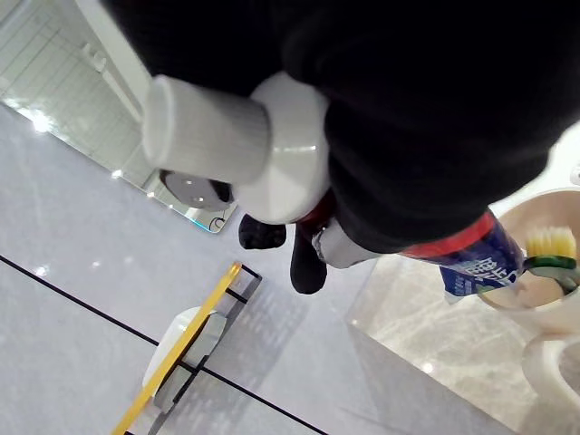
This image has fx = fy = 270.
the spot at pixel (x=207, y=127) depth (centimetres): 6.4
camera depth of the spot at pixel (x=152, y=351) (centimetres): 43.2
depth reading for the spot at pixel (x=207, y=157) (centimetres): 6.8
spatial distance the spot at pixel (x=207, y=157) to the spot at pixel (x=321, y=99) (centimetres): 3.1
